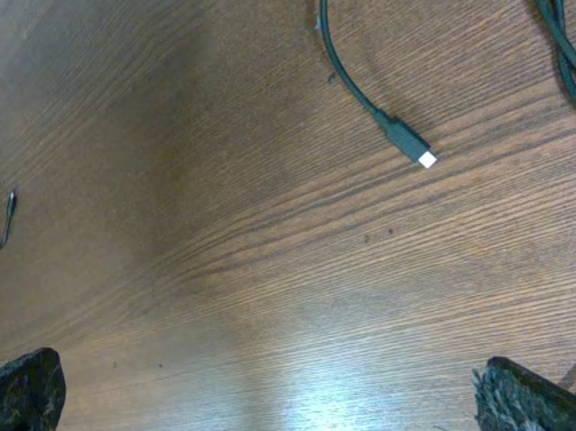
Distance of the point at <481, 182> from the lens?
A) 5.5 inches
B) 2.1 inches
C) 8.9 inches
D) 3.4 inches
C) 8.9 inches
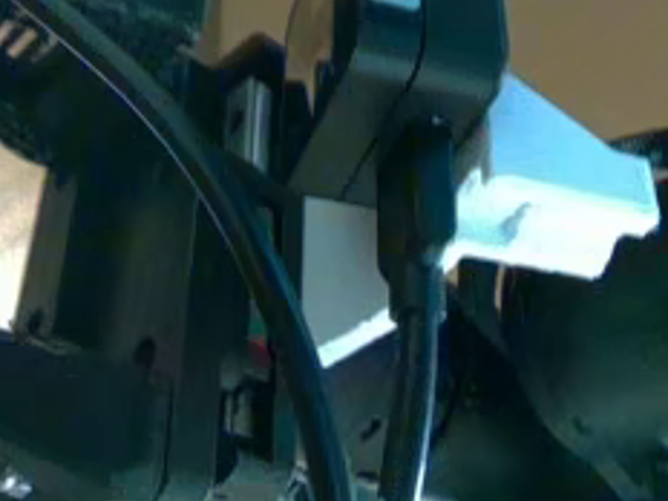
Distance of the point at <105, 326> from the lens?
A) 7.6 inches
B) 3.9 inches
A) 7.6 inches
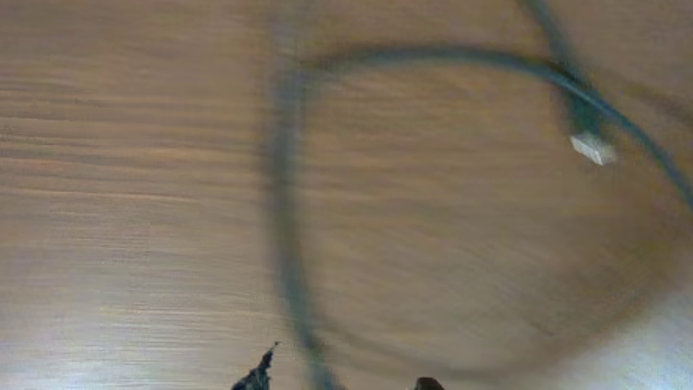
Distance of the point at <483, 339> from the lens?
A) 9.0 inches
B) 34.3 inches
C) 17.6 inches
A) 9.0 inches
